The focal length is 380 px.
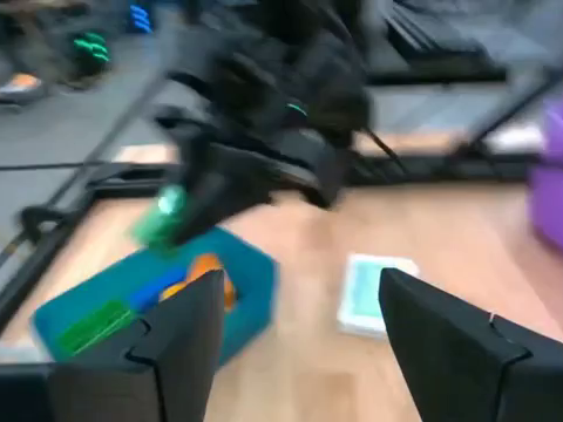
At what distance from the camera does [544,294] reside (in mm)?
372

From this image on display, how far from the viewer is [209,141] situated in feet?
0.85

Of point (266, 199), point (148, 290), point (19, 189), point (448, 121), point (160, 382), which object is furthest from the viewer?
point (19, 189)

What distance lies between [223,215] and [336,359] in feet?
0.55

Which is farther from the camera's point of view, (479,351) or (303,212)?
(303,212)

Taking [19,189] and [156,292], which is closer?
[156,292]

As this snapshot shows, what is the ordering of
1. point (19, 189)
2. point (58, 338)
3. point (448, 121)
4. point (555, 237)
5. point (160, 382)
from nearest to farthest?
point (160, 382), point (58, 338), point (555, 237), point (448, 121), point (19, 189)

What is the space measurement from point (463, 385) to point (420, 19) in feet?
3.48

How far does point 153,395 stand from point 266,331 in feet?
1.02

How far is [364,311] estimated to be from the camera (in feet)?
1.15

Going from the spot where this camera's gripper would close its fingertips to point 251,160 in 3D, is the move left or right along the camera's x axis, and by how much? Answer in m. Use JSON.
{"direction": "left", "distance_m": 0.025}

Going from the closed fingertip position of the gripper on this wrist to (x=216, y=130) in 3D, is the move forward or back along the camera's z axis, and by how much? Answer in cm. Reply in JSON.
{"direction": "forward", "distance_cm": 14.9}

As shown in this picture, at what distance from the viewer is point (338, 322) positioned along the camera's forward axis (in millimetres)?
360

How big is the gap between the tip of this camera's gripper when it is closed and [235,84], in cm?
16.9

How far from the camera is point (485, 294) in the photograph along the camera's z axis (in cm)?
37.6

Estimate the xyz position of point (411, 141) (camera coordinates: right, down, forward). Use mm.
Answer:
(211, -114, 632)

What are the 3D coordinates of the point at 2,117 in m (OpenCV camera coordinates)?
(-2.735, -0.916, 3.579)

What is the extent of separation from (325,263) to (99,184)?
14.57 inches

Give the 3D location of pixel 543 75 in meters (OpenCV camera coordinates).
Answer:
(0.319, -0.165, 0.475)

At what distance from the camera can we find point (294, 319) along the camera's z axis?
1.203 ft

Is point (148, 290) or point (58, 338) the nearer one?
point (58, 338)

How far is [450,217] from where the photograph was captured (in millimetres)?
480

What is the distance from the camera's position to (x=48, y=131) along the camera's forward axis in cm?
317.8

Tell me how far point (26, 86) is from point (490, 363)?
186.04 inches

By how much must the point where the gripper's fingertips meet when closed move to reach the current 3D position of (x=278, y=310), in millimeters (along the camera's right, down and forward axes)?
(-9, 78, 267)

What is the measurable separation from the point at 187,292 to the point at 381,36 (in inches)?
38.42

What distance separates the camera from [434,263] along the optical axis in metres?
0.42
